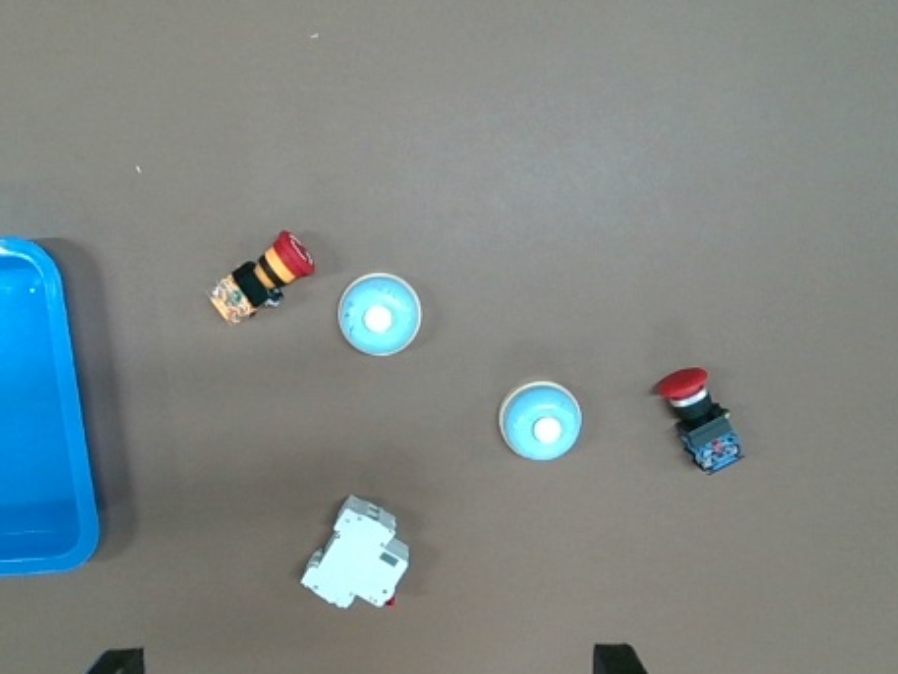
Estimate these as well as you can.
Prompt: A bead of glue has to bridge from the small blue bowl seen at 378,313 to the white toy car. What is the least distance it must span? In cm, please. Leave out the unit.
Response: 11.5

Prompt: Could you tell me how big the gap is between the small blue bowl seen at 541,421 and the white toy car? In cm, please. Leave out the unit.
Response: 10.7

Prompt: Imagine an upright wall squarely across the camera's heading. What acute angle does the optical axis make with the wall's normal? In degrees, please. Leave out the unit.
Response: 83

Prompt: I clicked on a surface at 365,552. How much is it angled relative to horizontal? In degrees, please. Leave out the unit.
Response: 2

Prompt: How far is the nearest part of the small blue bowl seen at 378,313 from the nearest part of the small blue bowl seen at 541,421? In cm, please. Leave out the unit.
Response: 8.8

